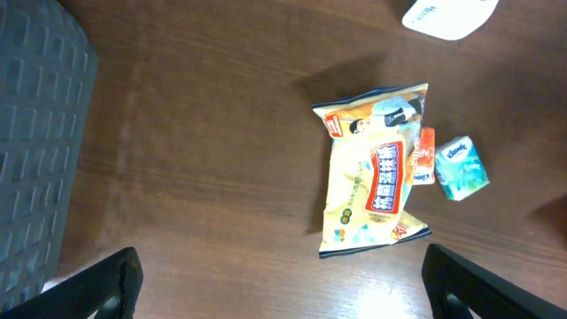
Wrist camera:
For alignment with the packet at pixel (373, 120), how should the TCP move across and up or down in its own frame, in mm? Right by 102 mm, down by 33 mm.
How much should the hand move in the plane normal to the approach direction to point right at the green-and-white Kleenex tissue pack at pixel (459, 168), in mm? Right by 231 mm, down by 105 mm.
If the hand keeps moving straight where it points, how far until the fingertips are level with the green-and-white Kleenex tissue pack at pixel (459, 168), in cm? 26.6 cm.
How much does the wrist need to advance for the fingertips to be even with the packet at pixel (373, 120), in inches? 9.7 in.
